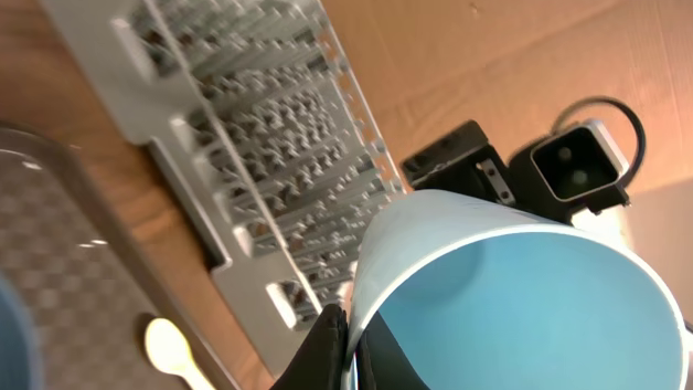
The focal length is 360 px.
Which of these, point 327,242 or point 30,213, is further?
point 327,242

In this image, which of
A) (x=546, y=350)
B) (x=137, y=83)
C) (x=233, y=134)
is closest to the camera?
(x=546, y=350)

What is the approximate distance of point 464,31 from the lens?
0.758 metres

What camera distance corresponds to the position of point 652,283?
0.079m

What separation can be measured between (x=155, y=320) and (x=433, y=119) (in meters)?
0.710

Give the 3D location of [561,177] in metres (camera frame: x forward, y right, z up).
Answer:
(0.238, 0.143, 0.012)

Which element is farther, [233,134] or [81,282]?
[233,134]

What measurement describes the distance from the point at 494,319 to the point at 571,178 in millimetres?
149

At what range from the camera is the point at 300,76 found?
0.662m

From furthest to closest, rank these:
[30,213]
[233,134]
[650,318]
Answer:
[233,134] > [30,213] > [650,318]

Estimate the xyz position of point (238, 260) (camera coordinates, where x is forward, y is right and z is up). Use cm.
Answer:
(37.3, -11.2, -6.8)

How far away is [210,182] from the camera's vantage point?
354 millimetres

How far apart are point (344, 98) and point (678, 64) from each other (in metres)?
0.651

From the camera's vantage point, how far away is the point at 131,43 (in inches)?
12.59

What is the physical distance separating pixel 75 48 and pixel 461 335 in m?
0.402

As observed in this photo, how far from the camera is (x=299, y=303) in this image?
1.252 ft

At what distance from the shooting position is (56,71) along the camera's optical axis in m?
0.315

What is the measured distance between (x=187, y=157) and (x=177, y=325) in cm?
15.9

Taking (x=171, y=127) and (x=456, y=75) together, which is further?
(x=456, y=75)

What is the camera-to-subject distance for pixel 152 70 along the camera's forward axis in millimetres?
325

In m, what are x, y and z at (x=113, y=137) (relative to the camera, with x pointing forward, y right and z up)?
(0.342, -0.224, 0.055)

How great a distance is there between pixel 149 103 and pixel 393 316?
12.25 inches

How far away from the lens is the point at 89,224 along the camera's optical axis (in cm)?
29.6
